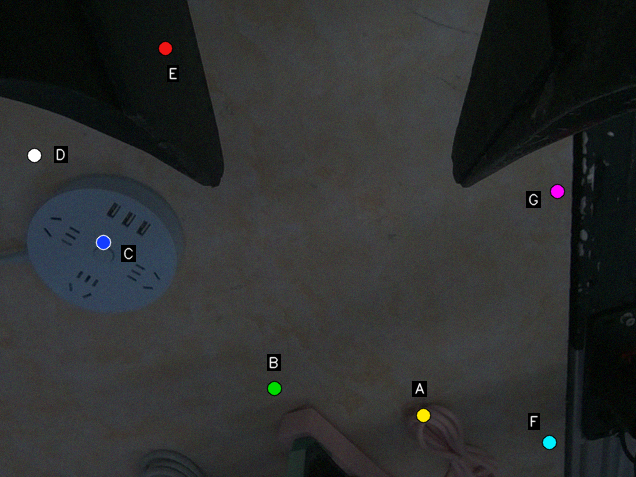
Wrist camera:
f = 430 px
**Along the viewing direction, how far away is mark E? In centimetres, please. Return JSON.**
{"estimate_cm": 10.0}

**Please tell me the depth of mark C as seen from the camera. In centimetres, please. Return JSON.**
{"estimate_cm": 32.2}

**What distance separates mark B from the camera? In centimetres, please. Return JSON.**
{"estimate_cm": 44.4}

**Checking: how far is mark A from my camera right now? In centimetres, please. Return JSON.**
{"estimate_cm": 45.5}

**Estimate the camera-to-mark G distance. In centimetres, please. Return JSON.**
{"estimate_cm": 37.3}

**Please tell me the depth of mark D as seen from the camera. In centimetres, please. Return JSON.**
{"estimate_cm": 31.7}

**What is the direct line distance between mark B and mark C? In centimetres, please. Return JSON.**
{"estimate_cm": 22.6}

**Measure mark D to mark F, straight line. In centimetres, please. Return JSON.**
{"estimate_cm": 63.1}

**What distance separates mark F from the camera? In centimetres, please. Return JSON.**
{"estimate_cm": 53.2}

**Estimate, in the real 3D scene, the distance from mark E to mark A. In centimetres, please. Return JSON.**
{"estimate_cm": 44.9}

